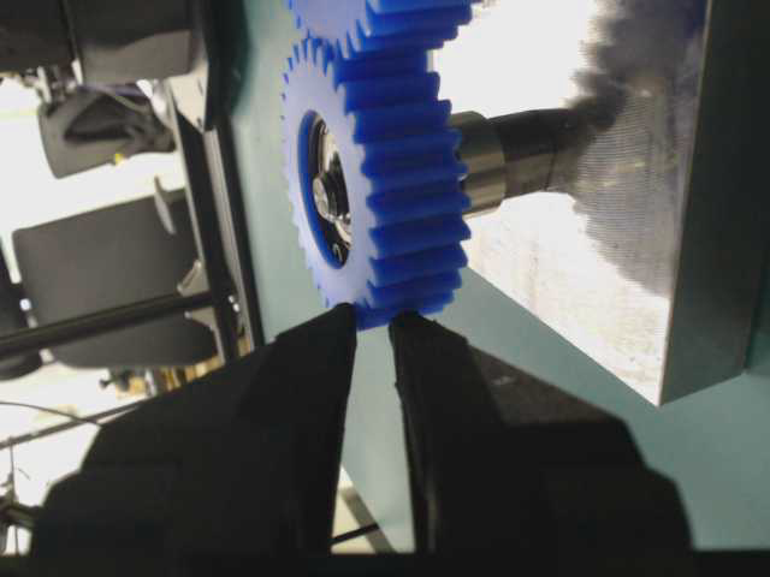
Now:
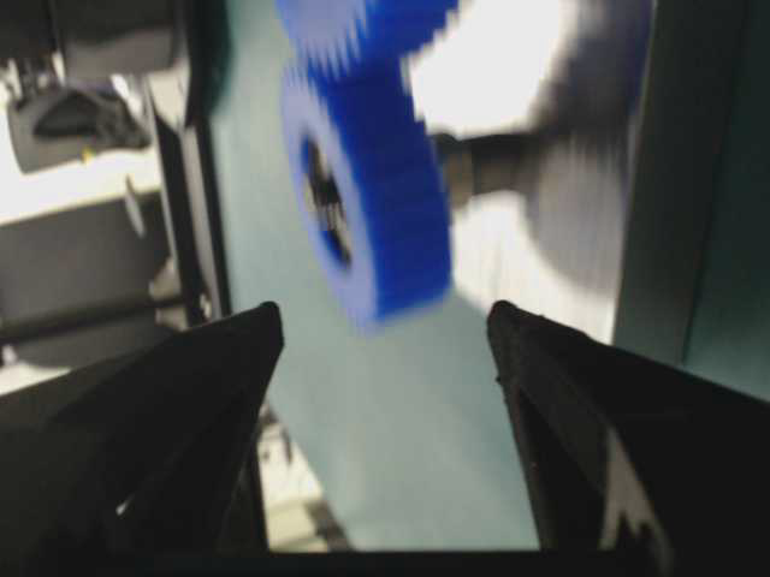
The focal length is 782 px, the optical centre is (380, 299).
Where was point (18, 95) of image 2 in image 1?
[48, 101]
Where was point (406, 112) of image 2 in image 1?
[426, 92]
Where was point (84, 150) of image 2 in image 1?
[115, 153]
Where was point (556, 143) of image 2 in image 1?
[599, 127]
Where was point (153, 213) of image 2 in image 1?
[181, 212]
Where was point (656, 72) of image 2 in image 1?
[716, 41]
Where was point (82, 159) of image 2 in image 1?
[113, 162]
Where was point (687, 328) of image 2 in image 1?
[751, 330]
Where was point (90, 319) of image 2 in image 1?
[119, 322]
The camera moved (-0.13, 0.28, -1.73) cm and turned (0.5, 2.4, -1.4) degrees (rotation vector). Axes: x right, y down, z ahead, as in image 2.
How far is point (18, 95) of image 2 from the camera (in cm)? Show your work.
Same point in image 1: (48, 101)
Lens distortion: small
With the camera's turn undone = (48, 101) rotated by (-0.5, -2.4, 1.4) degrees = (14, 96)
Shift in x = 14 − 18 = -4 px, too small to triangulate
Depth by eye ≈ 263.0 cm
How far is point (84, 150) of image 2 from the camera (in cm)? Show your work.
Same point in image 1: (115, 153)
Lens distortion: small
With the camera's turn undone = (115, 153) rotated by (-0.5, -2.4, 1.4) degrees = (82, 151)
Shift in x = 82 − 84 = -2 px, too small to triangulate
Depth by eye ≈ 286.2 cm
